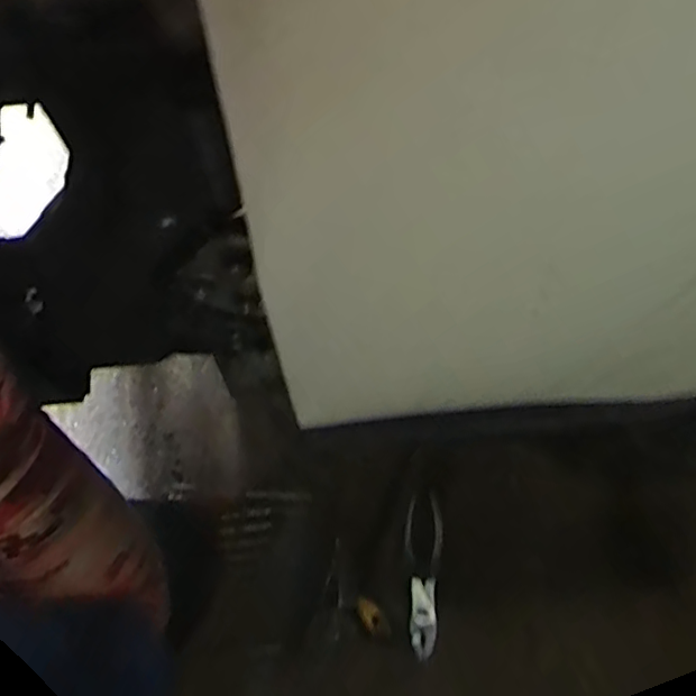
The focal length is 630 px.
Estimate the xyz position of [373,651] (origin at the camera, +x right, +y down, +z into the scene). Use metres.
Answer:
(0.029, 0.355, 0.740)

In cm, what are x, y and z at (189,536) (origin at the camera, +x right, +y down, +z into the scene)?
(-19.9, 23.6, 79.4)

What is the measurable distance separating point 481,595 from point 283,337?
0.540m

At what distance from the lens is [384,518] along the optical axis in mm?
805

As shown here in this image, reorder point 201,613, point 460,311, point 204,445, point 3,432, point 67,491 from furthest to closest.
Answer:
point 204,445, point 201,613, point 460,311, point 67,491, point 3,432

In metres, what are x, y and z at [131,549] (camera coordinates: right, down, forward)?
(-0.117, 0.109, 0.342)

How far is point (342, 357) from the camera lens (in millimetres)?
457

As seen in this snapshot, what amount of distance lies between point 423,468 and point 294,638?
0.257 metres

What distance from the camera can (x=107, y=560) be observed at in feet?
1.083

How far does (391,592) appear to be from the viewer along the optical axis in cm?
77.0

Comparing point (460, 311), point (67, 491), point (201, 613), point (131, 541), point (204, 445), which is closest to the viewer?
point (67, 491)

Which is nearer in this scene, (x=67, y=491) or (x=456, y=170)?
(x=67, y=491)

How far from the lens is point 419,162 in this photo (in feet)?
1.470

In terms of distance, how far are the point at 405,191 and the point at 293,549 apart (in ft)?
1.674

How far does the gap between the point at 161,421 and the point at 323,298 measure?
0.493 meters

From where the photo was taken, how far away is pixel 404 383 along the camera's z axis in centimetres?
45.2

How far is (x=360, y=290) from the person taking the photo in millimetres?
461

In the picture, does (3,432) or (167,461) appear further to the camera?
(167,461)

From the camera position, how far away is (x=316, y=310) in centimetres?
46.3

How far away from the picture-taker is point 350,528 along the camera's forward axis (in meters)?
0.801

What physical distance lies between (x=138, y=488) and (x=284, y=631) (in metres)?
0.263

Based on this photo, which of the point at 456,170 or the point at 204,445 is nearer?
the point at 456,170

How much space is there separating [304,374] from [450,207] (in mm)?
158
